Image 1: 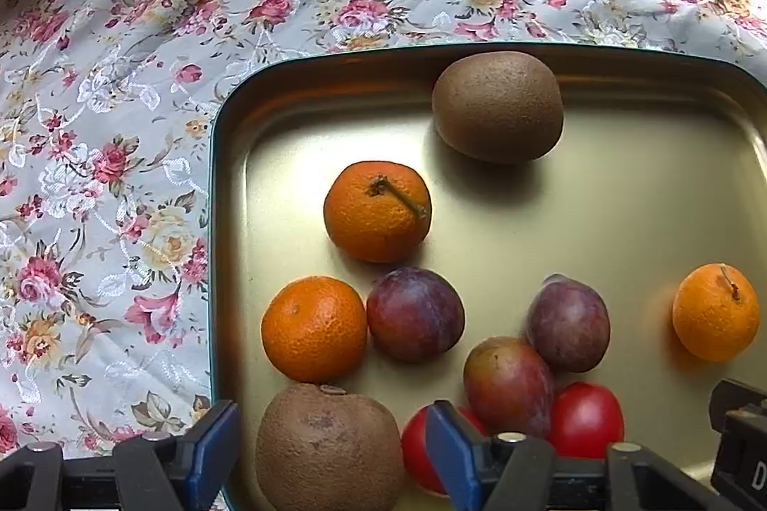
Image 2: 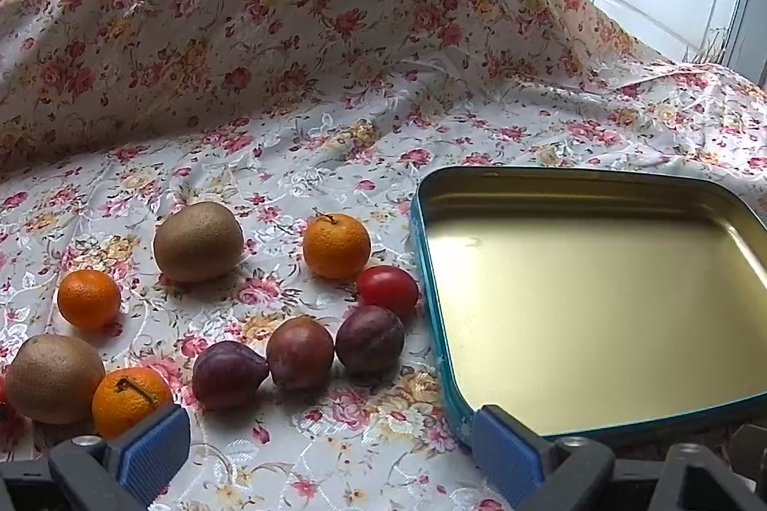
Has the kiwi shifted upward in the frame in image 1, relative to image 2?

no

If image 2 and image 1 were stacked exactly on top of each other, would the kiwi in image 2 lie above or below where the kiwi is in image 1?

above

